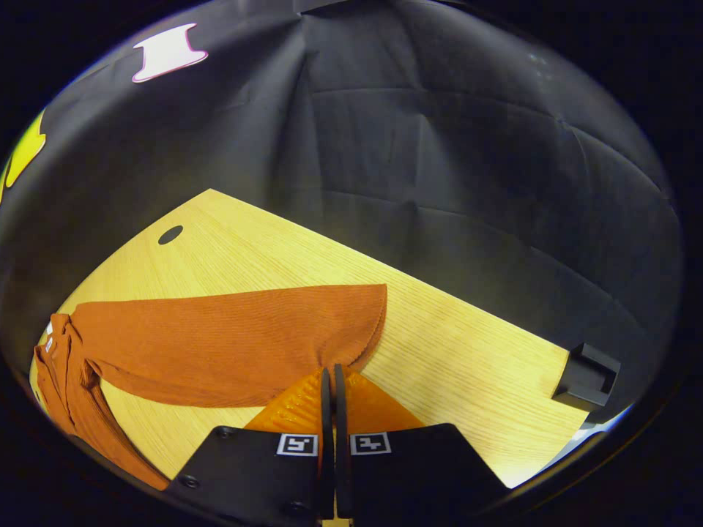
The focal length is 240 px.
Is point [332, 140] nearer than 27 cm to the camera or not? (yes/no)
No
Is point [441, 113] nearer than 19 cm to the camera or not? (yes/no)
No
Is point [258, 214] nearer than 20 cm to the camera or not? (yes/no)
No
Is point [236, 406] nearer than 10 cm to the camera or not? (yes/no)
No
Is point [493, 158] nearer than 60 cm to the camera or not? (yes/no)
Yes
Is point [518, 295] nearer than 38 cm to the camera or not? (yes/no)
No
